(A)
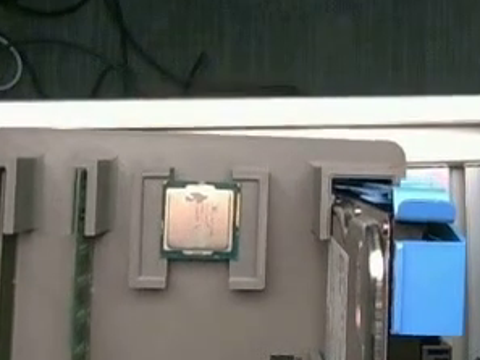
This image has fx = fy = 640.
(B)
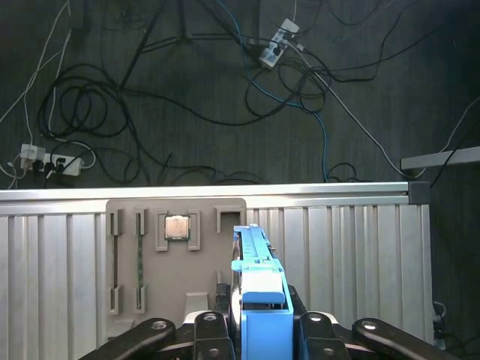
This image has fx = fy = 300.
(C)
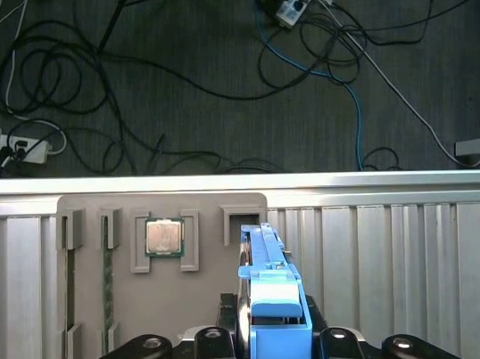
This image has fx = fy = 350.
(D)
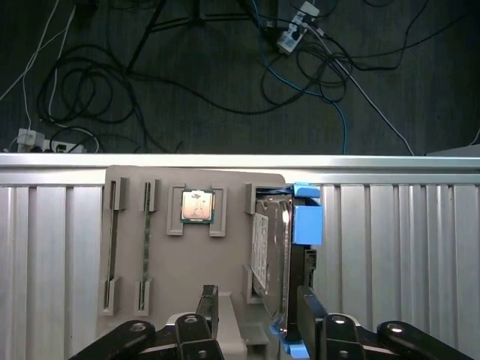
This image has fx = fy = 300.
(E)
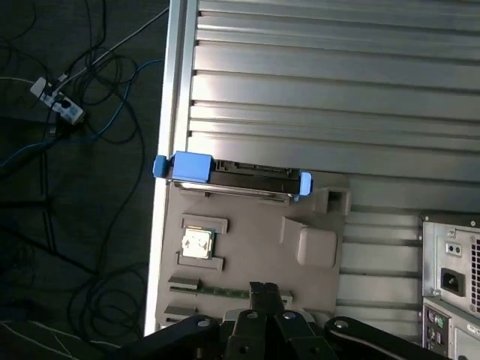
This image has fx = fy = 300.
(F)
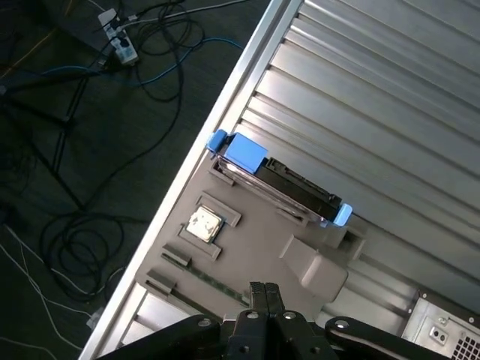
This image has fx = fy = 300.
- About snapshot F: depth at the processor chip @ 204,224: 13.9 in
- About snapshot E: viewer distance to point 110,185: 47.1 in
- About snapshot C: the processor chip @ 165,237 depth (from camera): 13.6 in
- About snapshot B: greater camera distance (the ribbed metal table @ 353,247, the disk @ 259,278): The ribbed metal table
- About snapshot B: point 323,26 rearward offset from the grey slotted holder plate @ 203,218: 36.1 in
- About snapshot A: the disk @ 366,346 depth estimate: 7.4 in
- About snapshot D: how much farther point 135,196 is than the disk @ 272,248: 3.8 in
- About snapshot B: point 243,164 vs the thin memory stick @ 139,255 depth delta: 34.4 in
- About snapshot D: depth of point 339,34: 49.9 in
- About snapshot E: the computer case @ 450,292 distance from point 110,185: 45.6 in
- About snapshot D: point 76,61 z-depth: 45.1 in
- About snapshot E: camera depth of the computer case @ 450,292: 13.1 in
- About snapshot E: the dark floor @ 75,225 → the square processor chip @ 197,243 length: 41.2 in
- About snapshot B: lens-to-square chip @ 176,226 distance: 17.0 in
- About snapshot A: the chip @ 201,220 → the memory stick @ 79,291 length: 2.5 in
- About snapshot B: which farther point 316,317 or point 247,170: Point 247,170
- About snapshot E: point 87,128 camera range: 47.5 in
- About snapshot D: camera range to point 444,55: 51.5 in
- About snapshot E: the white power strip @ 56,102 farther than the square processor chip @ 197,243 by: 32.0 in
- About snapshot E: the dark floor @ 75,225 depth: 47.0 in
